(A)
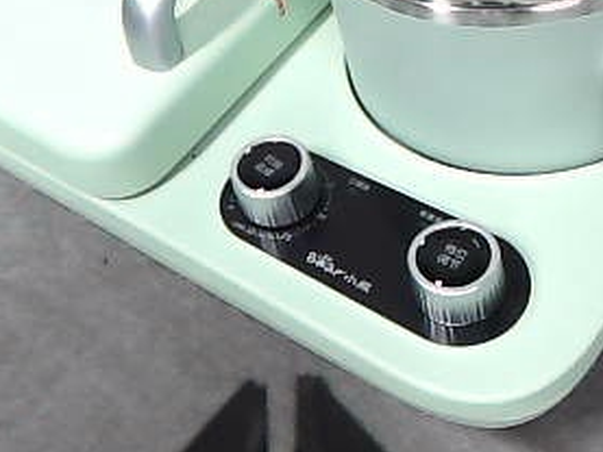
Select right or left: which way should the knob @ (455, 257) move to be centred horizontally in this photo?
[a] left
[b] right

[a]

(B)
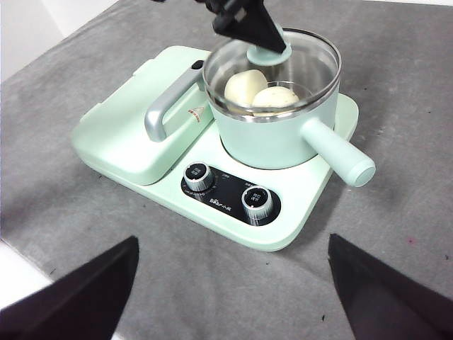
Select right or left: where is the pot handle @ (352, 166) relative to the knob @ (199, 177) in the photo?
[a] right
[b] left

[a]

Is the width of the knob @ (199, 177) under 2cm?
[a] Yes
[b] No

[b]

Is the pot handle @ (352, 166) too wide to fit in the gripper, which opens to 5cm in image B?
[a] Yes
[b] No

[b]

